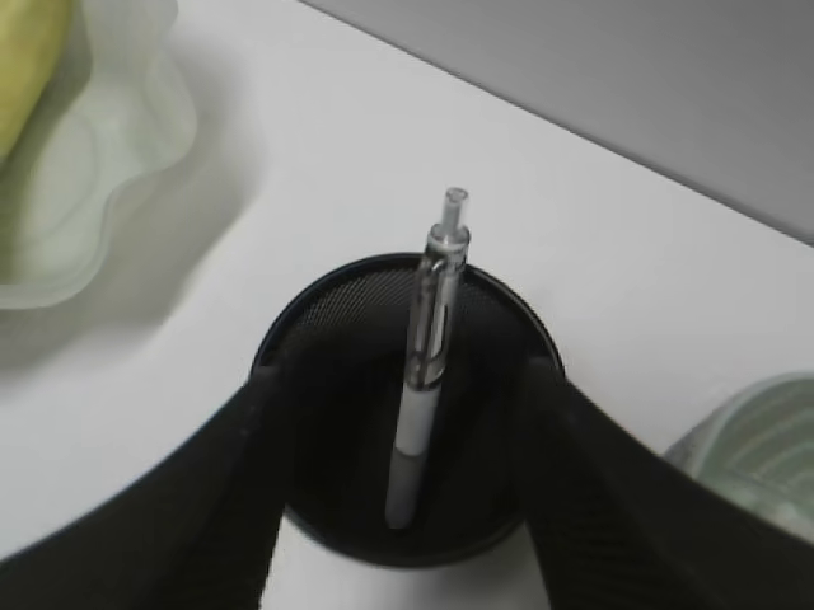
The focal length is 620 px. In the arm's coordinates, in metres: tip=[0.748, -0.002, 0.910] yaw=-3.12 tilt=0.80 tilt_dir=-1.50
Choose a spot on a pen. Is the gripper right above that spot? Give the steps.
Pen: at (427, 370)
Spot straight below the gripper: (410, 442)
Offset right in the image ~ 0.005 m
Offset up in the image ~ 0.016 m
Image right, in the arm's axes = (cos(yaw), sin(yaw)) = (cos(-3.12), sin(-3.12)) = (-1.000, -0.022)
Image up, in the arm's axes = (-sin(yaw), cos(yaw)) = (0.022, -1.000)
Move = offset right * image right + offset up * image up = 0.005 * (-1.000, -0.022) + 0.016 * (0.022, -1.000) = (-0.005, -0.016) m
Target = tip + move = (0.748, -0.002) + (-0.005, -0.016) = (0.743, -0.018) m
Length of the move = sqrt((-0.005)**2 + (-0.016)**2) = 0.017 m
Lined up (within 0.02 m)? 0.017 < 0.02, so yes
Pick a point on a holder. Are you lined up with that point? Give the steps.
Holder: at (286, 342)
Spot straight below the gripper: (410, 442)
Offset right in the image ~ -0.034 m
Offset up in the image ~ 0.029 m
Image right, in the arm's axes = (cos(yaw), sin(yaw)) = (cos(-3.12), sin(-3.12)) = (-1.000, -0.022)
Image up, in the arm's axes = (-sin(yaw), cos(yaw)) = (0.022, -1.000)
Move = offset right * image right + offset up * image up = -0.034 * (-1.000, -0.022) + 0.029 * (0.022, -1.000) = (0.035, -0.028) m
Target = tip + move = (0.748, -0.002) + (0.035, -0.028) = (0.783, -0.030) m
Length of the move = sqrt(0.035**2 + (-0.028)**2) = 0.045 m
Lined up (within 0.02 m)? 0.045 >= 0.02, so no
